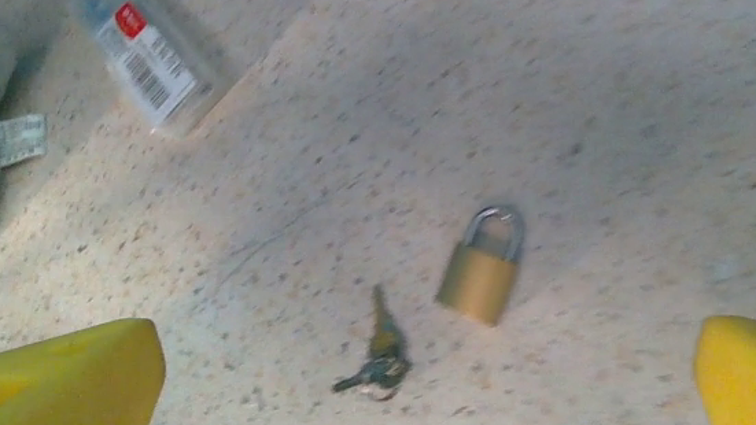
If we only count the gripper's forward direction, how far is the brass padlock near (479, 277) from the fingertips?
approximately 87 mm
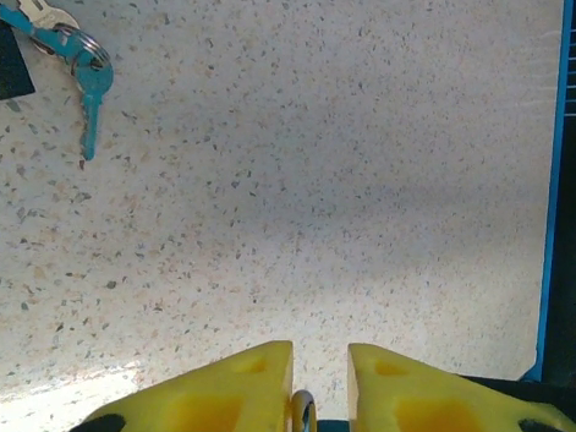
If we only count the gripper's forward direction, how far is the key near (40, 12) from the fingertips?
approximately 100 mm
